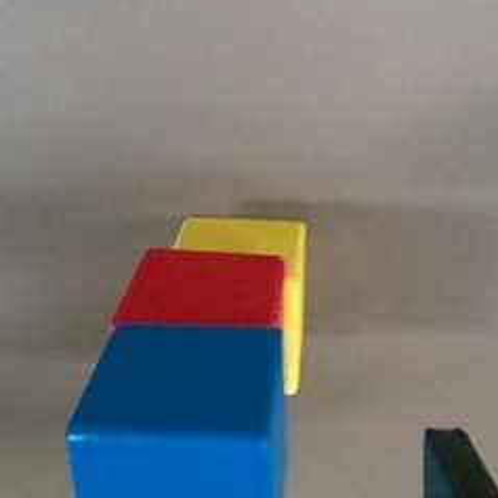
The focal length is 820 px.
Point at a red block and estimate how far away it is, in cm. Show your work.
Location: (202, 288)
Endpoints: (129, 287), (283, 289)
Size in pixels = √((283 − 129)² + (289 − 287)²) = 154 px
True size ≈ 4.9 cm
Depth = focal length × true size ÷ size in pixels = 820 × 4.9 ÷ 154 = 26.1 cm
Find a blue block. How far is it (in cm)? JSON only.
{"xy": [183, 461], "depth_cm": 19.2}
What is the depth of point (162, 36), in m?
0.31
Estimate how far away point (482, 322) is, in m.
0.34
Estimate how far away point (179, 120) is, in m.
0.32
